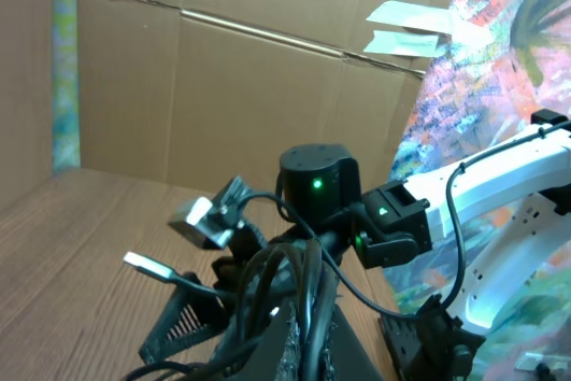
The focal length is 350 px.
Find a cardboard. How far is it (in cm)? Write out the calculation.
Location: (225, 81)
Edges: (81, 95), (416, 95)
Apparent size = 416 - 81 = 335 px
Actual size ~ 82.6 cm
Depth = focal length * actual size / apparent size = 350 * 82.6 / 335 = 86.3 cm
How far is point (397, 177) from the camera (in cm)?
102.7
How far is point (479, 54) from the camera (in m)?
0.896
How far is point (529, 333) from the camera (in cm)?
139.0
